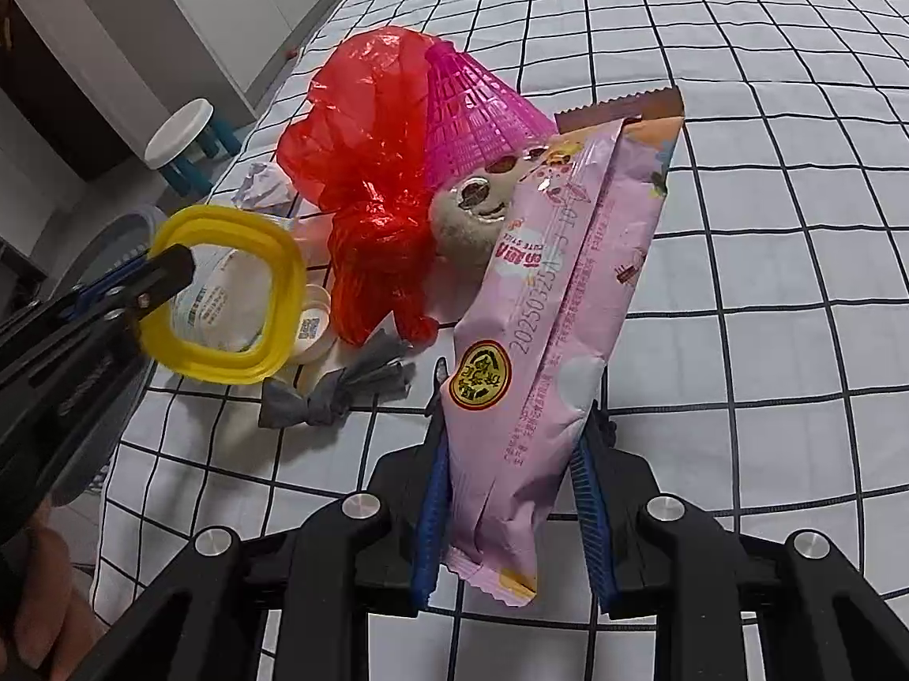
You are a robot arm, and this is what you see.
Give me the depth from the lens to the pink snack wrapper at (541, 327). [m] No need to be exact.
0.10 m

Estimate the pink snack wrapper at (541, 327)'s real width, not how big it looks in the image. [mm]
32 mm

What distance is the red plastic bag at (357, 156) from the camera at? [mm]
199 mm

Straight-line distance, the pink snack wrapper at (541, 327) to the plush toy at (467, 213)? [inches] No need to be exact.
4 in

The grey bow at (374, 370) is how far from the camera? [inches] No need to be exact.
8 in

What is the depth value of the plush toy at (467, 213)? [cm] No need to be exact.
19 cm

